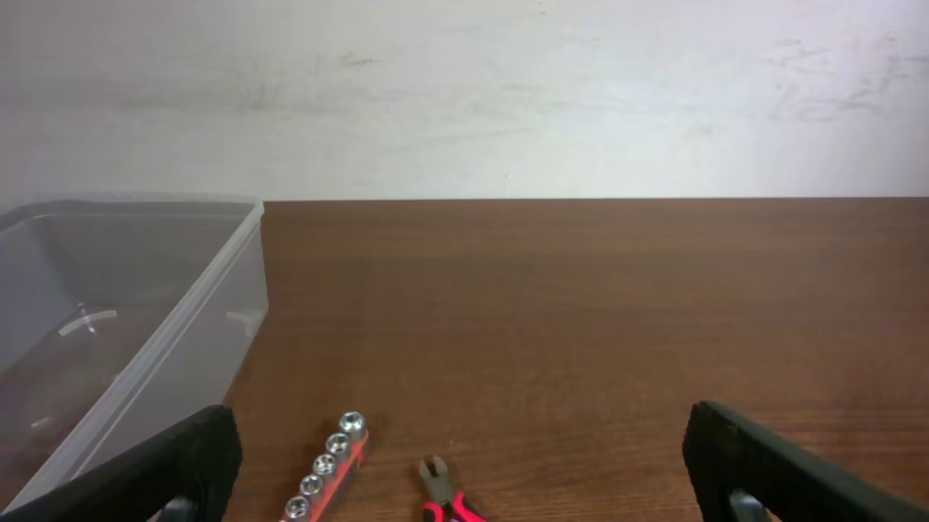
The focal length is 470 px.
- L/R of the container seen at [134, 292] w.r.t. gripper: Left.
- TCP correction for the pliers: 8 mm left and 154 mm down.
- fingertip advance needed to reach the container: 280 mm.
- forward TCP travel left to the pliers: 99 mm.
